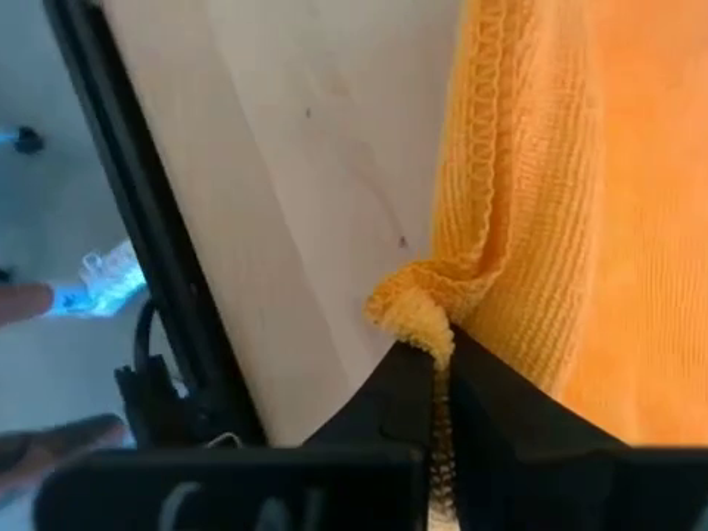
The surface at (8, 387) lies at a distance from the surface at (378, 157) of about 159.2 centimeters.
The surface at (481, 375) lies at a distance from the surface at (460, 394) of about 0.6 centimeters.
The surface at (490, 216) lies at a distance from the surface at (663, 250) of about 11.4 centimeters.
